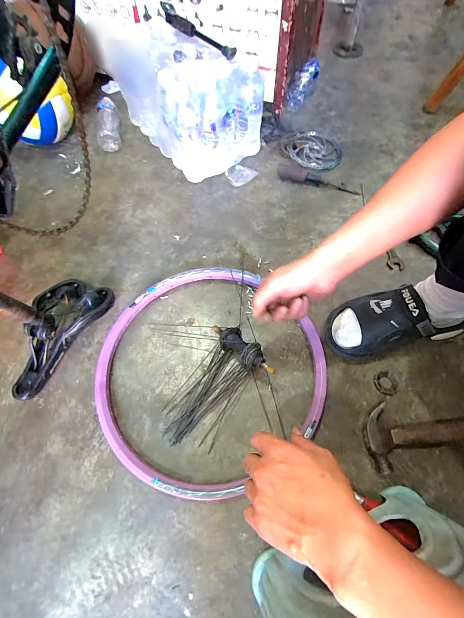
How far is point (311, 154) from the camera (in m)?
0.801
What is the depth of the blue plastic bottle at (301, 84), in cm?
91.3
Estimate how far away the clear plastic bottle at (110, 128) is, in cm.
84.0
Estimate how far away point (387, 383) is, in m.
0.513
